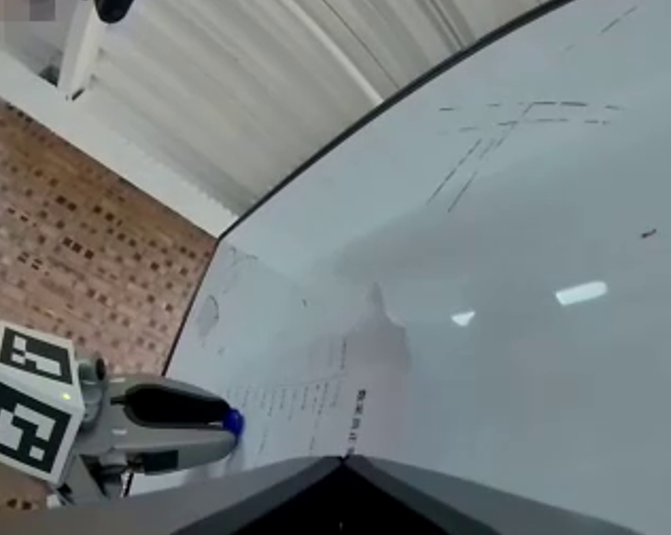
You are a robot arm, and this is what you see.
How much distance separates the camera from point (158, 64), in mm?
1327 mm
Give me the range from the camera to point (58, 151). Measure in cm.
144.0 cm
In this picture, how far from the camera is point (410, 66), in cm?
115.2 cm
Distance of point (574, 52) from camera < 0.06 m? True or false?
false
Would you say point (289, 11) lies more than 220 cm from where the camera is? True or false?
false
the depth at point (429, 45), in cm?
106.5 cm
